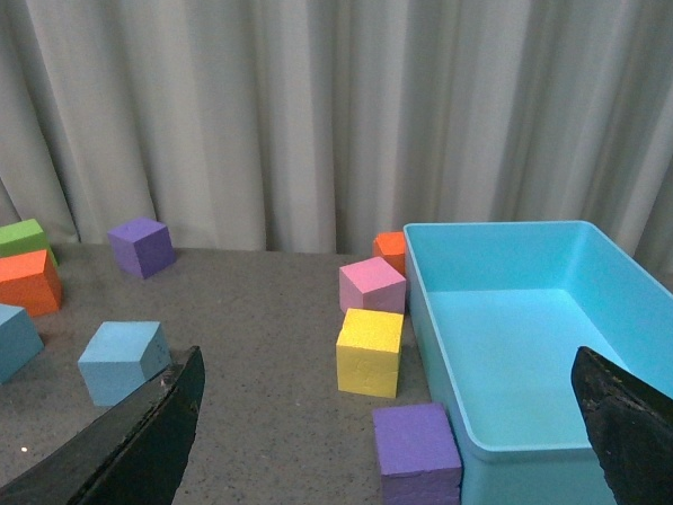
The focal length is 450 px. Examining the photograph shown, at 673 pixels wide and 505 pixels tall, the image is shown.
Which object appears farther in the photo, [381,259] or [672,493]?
[381,259]

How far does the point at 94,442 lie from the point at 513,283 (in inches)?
23.70

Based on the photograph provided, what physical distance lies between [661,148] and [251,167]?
56.1 cm

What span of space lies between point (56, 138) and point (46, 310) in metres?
0.26

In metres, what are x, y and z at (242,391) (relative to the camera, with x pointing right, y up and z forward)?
(-0.095, -0.142, 0.456)

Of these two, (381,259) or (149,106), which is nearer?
(381,259)

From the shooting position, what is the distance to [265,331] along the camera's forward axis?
21.23 inches

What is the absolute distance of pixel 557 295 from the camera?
592 millimetres

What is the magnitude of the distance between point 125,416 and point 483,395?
42.9 cm

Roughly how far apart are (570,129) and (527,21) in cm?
16.8

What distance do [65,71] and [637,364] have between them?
76.0 cm

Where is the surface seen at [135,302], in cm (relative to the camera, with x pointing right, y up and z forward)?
(-26.5, -6.7, 59.4)

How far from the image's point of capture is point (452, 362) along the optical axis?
19.17 inches

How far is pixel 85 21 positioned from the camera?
0.56 m

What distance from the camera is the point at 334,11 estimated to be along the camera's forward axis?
0.57 m

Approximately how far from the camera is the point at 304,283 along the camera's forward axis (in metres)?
0.63

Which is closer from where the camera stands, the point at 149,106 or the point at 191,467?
the point at 191,467

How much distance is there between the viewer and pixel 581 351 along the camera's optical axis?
0.10 meters

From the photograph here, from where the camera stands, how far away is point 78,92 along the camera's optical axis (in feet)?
1.95

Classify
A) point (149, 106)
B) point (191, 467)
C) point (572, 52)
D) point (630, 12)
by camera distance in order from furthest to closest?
1. point (149, 106)
2. point (572, 52)
3. point (630, 12)
4. point (191, 467)

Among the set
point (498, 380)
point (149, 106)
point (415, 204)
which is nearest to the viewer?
point (498, 380)

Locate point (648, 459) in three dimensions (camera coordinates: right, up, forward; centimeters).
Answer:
(5.5, -3.6, 7.7)

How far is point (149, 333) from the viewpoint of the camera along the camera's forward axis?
446 mm
